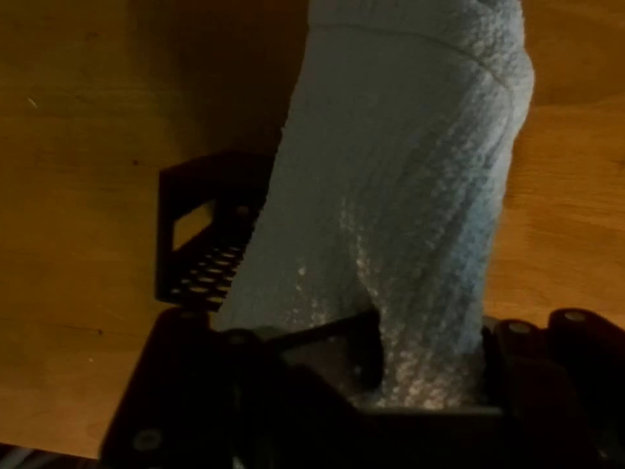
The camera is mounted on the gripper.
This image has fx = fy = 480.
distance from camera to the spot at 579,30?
341 millimetres, roughly.
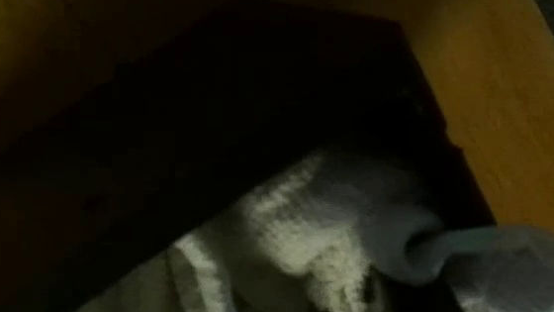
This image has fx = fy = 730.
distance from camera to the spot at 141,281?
181 millimetres, roughly.
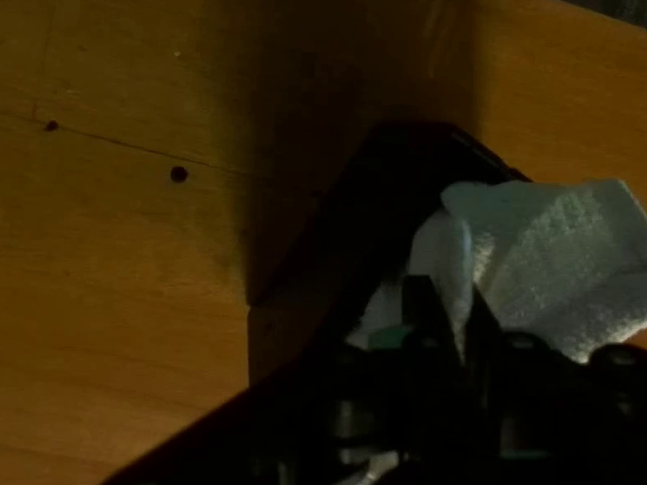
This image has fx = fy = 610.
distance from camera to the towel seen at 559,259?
166 millimetres, roughly.
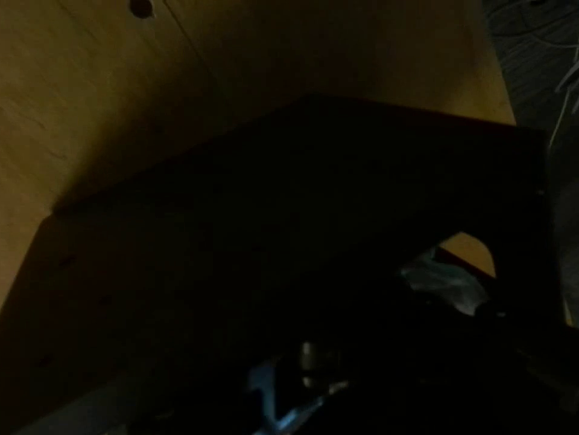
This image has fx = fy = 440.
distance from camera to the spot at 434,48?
230 millimetres, roughly.
